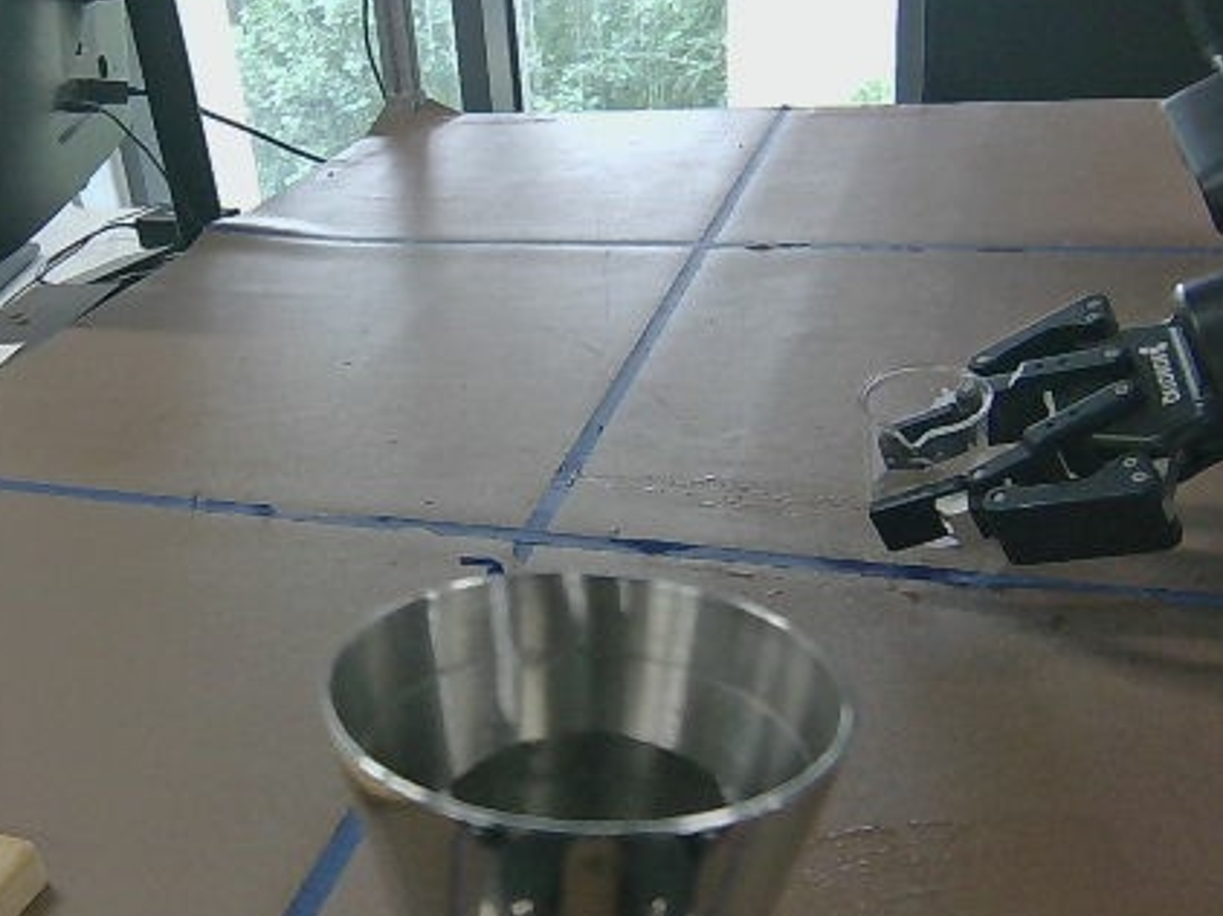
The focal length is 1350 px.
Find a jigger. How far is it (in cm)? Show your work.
Pixel: (592, 760)
Edges: (372, 847), (801, 847)
Size in the image = 801 - 372 = 429 px
Actual size ≈ 6.2 cm
Depth = focal length * actual size / size in the image = 1350 * 6.2 / 429 = 19.5 cm
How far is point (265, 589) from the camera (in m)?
0.586
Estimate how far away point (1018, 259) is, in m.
0.850
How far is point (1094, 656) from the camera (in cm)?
48.4
